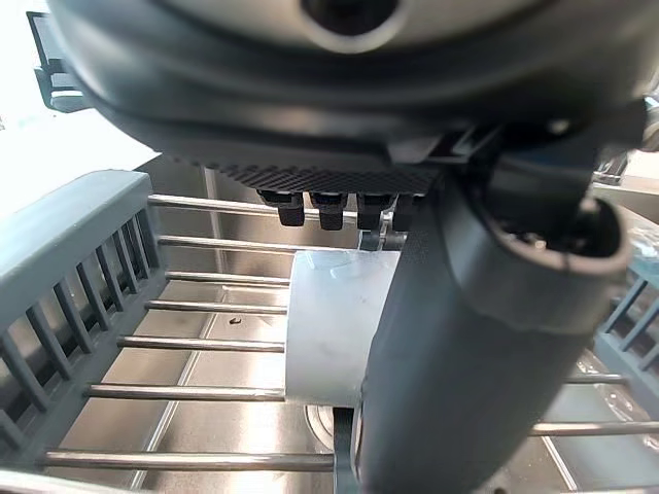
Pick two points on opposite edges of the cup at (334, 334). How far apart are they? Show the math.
Actual span ≈ 6.4 cm
Opposite edges: (325, 405), (347, 249)
Span in the image = √((347 − 325)² + (405 − 249)²) = 158 px
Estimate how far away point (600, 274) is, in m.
0.042
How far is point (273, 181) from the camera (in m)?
0.074
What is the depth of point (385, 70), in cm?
3.9
